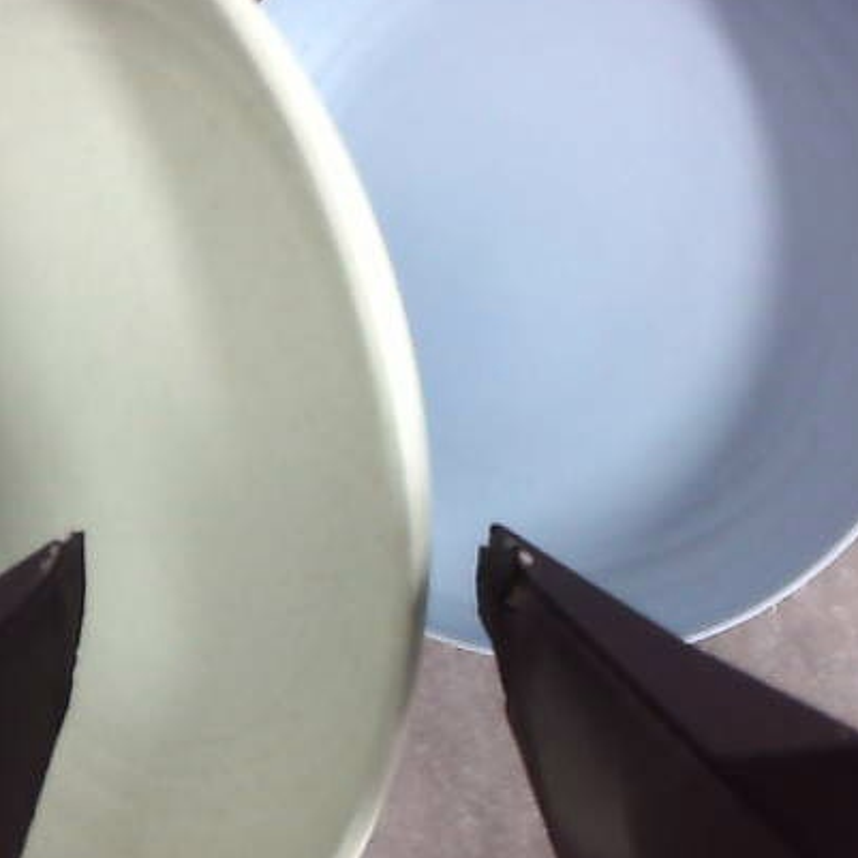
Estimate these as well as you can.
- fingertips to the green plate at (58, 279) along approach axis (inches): 2.6
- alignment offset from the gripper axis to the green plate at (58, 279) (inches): left by 1.7 / up by 0.8
